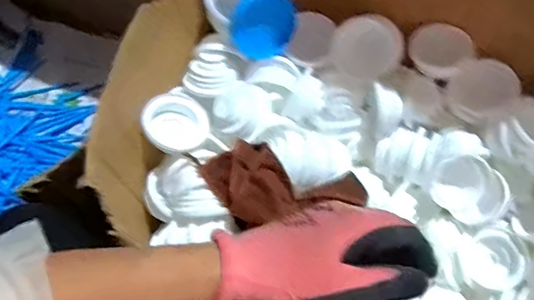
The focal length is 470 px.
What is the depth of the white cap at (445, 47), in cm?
58.3
